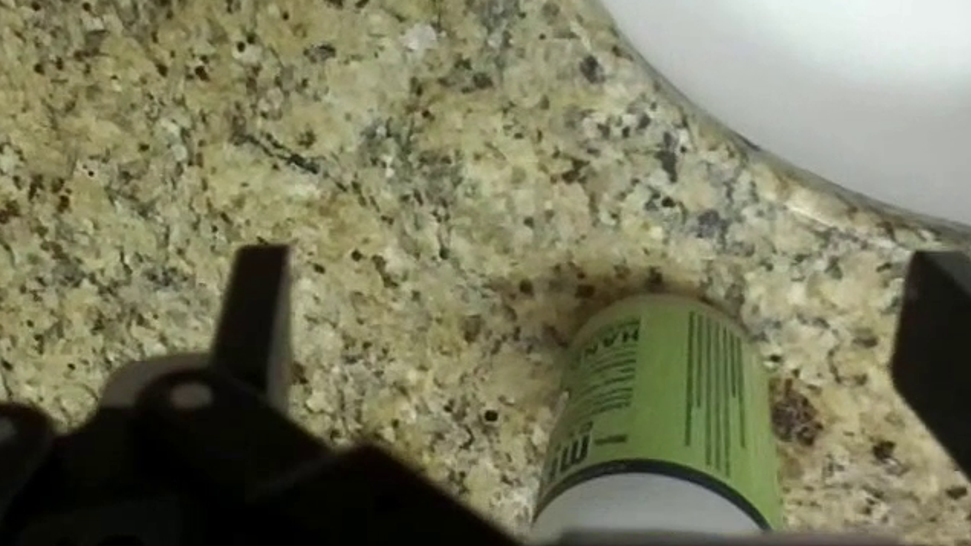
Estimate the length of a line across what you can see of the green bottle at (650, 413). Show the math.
Actual size ≈ 6.3 cm
Endpoints: (558, 417), (769, 410)
Apparent size = √((769 − 558)² + (417 − 410)²) = 211 px
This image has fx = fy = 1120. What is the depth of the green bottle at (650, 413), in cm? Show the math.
Depth = focal length × actual size ÷ apparent size = 1120 × 6.3 ÷ 211 = 33.4 cm
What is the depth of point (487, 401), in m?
0.42
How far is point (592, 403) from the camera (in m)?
0.33
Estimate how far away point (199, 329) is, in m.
0.44
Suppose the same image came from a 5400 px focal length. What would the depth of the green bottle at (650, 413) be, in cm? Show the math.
Depth = focal length × actual size ÷ apparent size = 5400 × 6.3 ÷ 211 = 161.2 cm
